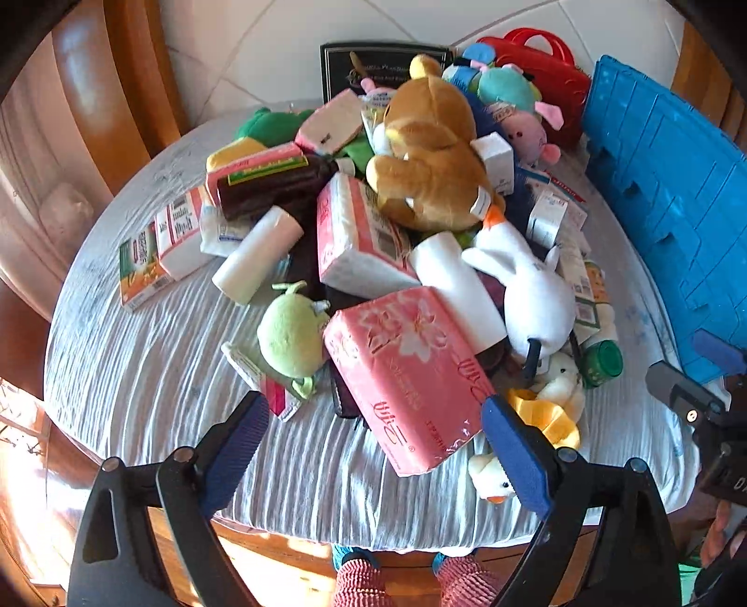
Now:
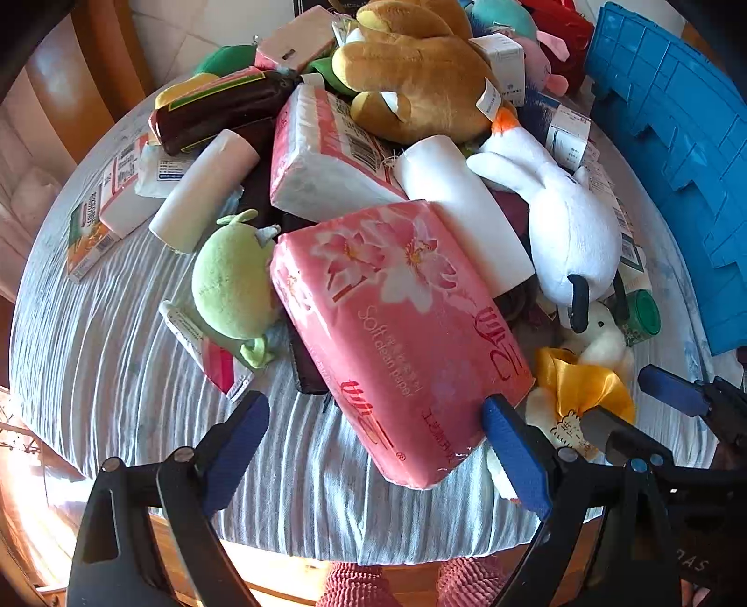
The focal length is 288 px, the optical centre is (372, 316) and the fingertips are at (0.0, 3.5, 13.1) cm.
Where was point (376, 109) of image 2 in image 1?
[397, 204]
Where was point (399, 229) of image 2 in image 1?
[410, 308]
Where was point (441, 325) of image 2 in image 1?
[436, 370]
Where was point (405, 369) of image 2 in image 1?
[414, 395]
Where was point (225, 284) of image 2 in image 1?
[290, 340]
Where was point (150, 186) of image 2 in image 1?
[211, 245]
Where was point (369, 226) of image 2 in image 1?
[391, 307]
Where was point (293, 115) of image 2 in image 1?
[334, 208]
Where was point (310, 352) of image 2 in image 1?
[349, 386]
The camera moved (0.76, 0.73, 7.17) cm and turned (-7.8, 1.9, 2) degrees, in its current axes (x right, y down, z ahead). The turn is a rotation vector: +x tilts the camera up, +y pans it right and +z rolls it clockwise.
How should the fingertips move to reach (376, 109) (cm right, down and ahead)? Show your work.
In image 1: (397, 204)
Lens distortion: too large to triangulate
Depth by eye ≈ 16.5 cm
Right of the camera ≈ 0.3 cm
Down from the camera ≈ -14.5 cm
From the fingertips = (right, down, depth) - fingertips = (0.3, -14.5, 16.5) - (0.0, 3.5, 13.1) = (0.3, -18.0, 3.4) cm
If I closed now, would that point be between the fingertips? no
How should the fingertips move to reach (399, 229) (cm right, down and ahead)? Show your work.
In image 1: (410, 308)
Lens distortion: too large to triangulate
Depth by eye ≈ 12.7 cm
Right of the camera ≈ 1.2 cm
Down from the camera ≈ -4.0 cm
From the fingertips = (right, down, depth) - fingertips = (1.2, -4.0, 12.7) - (0.0, 3.5, 13.1) = (1.2, -7.5, -0.4) cm
If I closed now, would that point be between the fingertips? no
